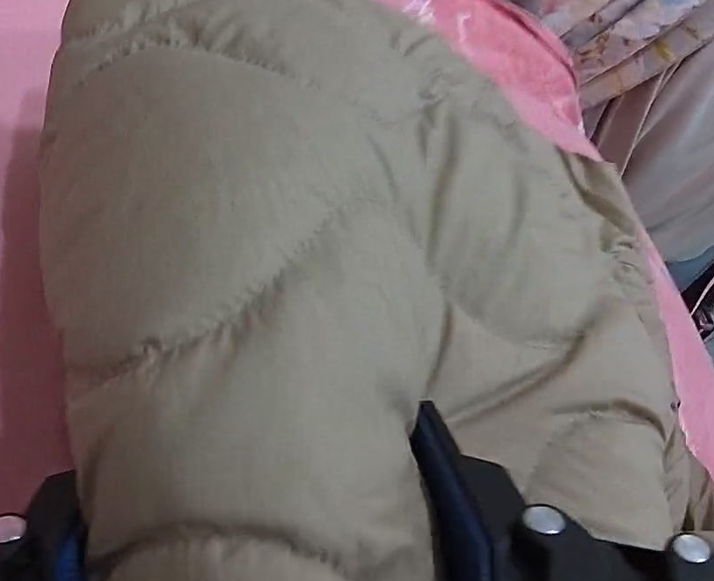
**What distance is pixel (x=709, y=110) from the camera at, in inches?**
32.5 inches

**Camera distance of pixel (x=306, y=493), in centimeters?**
8.4 centimeters

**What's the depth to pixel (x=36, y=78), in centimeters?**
26.8 centimeters

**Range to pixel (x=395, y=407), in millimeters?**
106 millimeters

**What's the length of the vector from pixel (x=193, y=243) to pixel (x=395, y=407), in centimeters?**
5.2 centimeters

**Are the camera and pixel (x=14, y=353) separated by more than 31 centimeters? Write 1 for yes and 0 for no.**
0

